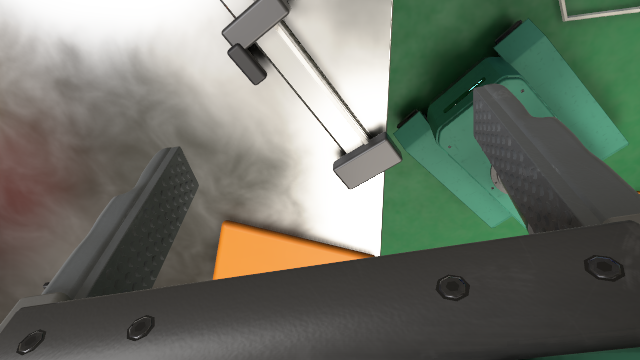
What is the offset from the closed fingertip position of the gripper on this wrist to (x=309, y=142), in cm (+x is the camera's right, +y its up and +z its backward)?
(-1.2, 2.1, -22.4)

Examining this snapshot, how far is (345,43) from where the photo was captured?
322 millimetres

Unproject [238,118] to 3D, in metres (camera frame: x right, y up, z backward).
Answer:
(-0.076, 0.057, -0.366)

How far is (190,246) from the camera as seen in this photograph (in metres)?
0.465

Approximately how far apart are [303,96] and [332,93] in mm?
25

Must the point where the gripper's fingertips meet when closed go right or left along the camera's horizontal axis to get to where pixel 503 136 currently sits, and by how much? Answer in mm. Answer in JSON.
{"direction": "right", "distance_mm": 52}

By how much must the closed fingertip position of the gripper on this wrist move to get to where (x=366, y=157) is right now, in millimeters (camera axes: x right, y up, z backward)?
(40, 5, -205)

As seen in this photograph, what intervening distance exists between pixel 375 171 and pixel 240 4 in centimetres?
18.1

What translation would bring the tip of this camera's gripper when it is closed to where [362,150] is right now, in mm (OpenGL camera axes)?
(37, 11, -204)

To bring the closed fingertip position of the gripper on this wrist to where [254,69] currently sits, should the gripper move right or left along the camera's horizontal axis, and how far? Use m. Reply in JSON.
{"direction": "left", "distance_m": 0.054}

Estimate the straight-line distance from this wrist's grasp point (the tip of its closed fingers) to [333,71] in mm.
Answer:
200

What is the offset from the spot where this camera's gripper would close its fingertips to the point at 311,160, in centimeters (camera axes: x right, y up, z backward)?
(-1.0, 0.4, -23.6)

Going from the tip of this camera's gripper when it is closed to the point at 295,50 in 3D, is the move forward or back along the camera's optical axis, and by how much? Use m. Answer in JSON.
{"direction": "forward", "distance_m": 0.163}

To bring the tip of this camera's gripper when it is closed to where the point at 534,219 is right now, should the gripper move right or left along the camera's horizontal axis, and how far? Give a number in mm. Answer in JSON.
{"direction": "right", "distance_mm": 54}

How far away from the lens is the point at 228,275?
0.472m

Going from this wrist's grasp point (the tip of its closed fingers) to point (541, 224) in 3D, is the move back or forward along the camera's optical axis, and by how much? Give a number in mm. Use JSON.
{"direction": "back", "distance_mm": 53}

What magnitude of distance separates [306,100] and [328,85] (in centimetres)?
2.4

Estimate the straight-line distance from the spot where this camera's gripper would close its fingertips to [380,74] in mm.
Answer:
204

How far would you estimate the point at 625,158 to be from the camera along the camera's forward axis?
1.312 meters

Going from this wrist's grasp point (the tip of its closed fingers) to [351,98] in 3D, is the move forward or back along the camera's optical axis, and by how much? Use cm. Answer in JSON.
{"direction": "forward", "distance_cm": 19.7}
